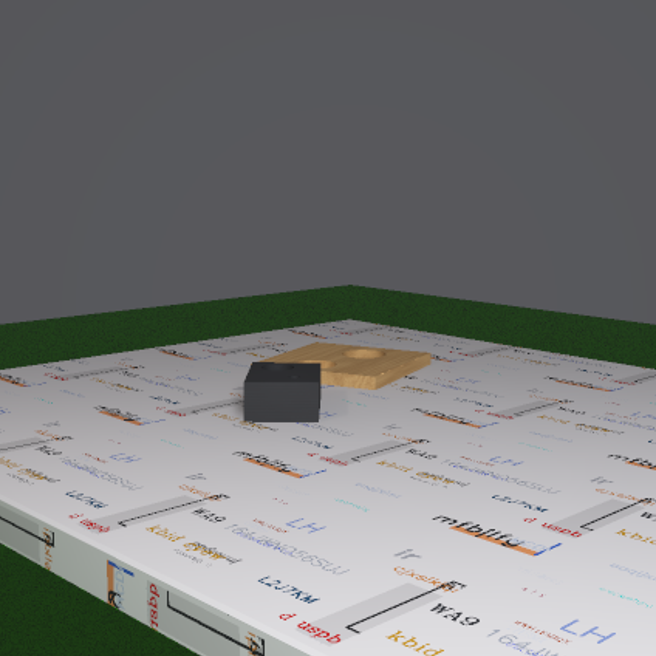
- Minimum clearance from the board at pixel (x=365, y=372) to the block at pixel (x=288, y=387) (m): 0.048 m
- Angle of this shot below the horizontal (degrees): 9 deg
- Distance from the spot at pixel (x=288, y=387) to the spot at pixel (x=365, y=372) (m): 0.140 m
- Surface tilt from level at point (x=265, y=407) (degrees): 90 deg
